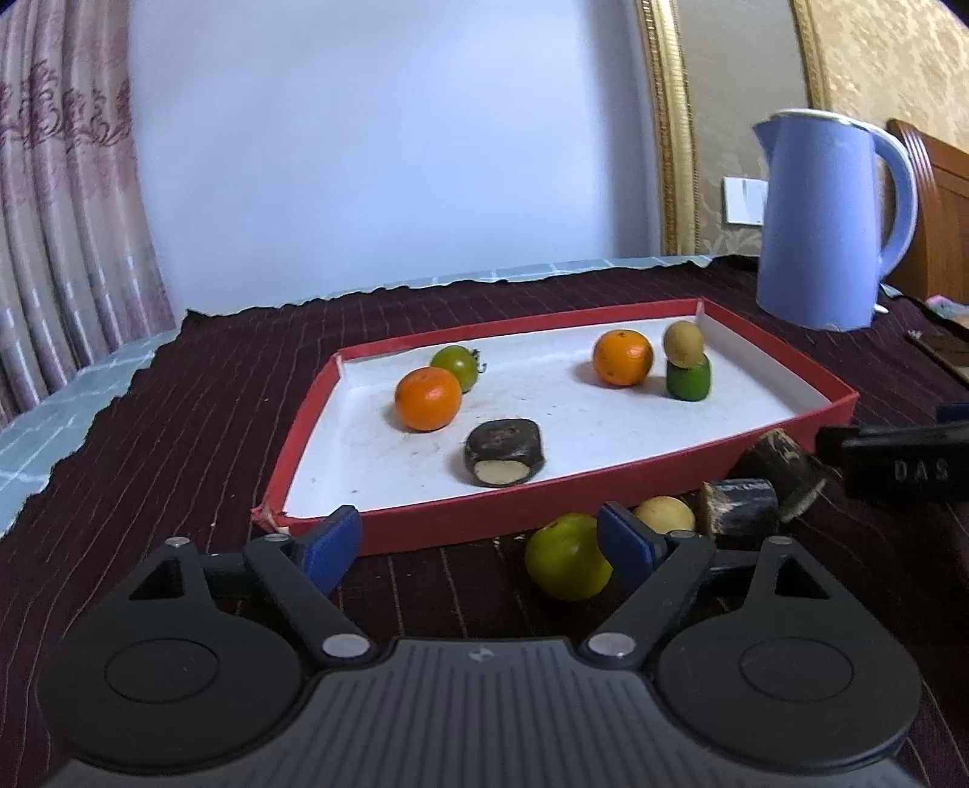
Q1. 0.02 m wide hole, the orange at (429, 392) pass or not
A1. No

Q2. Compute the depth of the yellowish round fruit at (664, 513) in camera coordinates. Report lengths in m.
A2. 0.169 m

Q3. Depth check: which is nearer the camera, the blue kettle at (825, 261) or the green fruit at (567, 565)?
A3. The green fruit

